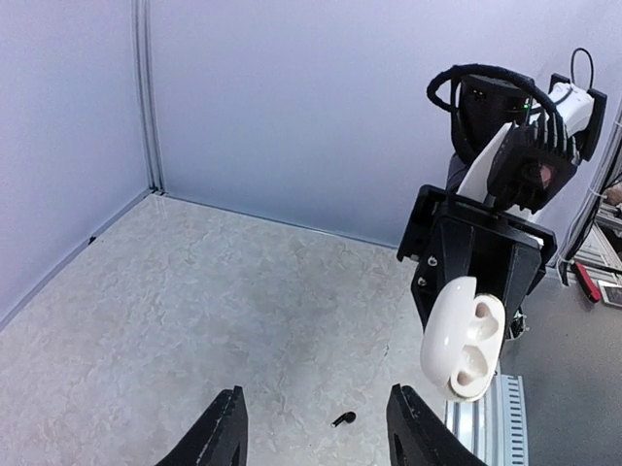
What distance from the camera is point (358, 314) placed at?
53.5 cm

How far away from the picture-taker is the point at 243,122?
0.70 m

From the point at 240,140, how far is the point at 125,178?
0.30m

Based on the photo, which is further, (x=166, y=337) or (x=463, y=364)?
(x=166, y=337)

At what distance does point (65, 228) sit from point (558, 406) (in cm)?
94.4

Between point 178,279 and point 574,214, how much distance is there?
0.81 m

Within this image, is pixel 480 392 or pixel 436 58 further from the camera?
pixel 436 58

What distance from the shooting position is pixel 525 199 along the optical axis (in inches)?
6.11

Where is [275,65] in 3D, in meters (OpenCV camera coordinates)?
(-0.071, -0.328, 0.614)

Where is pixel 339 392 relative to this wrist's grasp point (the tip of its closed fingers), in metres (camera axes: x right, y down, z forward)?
(0.035, 0.159, 0.325)

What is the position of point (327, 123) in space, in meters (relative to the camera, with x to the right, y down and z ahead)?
(0.029, -0.217, 0.655)

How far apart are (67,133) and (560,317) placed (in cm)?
101.8

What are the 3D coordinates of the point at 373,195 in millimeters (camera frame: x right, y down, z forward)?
(129, -80, 712)

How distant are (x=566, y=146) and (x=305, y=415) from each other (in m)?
0.40

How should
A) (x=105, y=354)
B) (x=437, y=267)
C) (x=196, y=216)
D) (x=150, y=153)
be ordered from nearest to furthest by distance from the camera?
1. (x=437, y=267)
2. (x=105, y=354)
3. (x=196, y=216)
4. (x=150, y=153)

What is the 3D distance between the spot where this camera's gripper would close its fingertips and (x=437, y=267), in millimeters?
112

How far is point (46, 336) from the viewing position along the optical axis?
16.51 inches

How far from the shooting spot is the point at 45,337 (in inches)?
16.45

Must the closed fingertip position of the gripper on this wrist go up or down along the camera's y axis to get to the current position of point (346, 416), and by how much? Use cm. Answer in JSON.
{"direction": "down", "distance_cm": 17.6}

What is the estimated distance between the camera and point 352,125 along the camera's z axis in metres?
0.64

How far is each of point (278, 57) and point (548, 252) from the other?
588mm

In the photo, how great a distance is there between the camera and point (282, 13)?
55.0cm

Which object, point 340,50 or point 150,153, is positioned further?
point 150,153

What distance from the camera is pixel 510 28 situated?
1.486 feet

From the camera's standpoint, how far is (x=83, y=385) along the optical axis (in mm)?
370

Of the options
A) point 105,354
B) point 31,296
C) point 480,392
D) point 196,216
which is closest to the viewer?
point 480,392

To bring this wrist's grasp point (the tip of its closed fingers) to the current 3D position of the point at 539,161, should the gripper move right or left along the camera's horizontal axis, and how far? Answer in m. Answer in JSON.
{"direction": "right", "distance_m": 0.101}
